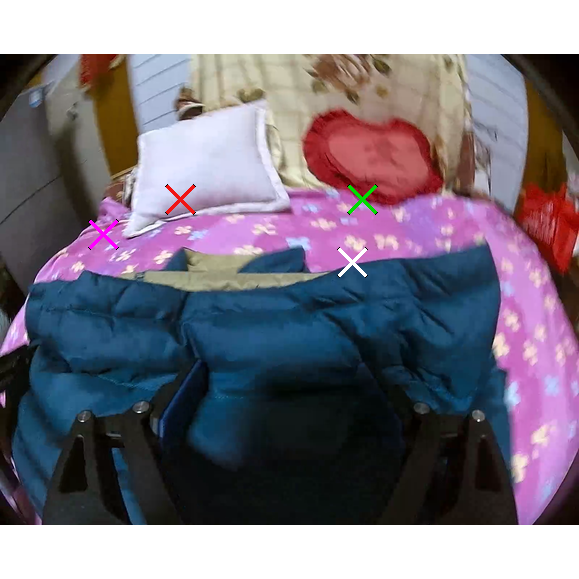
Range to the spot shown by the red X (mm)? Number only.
443
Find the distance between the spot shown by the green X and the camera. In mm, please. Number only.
534
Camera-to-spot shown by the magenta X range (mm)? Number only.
500
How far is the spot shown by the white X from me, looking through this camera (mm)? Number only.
298
